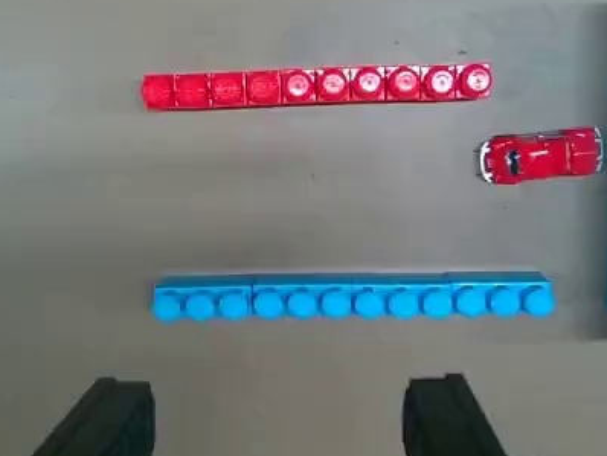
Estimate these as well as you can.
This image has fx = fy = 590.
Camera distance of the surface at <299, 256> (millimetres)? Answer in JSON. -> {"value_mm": 594}
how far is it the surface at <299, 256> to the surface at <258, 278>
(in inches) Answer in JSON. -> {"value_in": 1.8}
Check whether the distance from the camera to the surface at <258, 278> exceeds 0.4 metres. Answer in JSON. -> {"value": true}
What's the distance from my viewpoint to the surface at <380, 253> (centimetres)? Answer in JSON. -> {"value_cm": 58.9}
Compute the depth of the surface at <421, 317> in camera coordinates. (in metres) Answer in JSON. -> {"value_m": 0.602}
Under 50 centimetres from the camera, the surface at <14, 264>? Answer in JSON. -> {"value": false}
